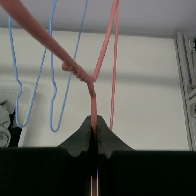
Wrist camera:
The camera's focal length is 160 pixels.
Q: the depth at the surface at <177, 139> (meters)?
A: 0.536 meters
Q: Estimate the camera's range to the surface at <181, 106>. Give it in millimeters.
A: 579 millimeters
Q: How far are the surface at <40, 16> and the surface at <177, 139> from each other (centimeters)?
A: 75.7 centimeters
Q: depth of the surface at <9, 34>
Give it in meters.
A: 0.774 meters
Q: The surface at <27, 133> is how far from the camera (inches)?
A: 22.6 inches
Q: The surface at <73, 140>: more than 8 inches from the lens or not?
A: No
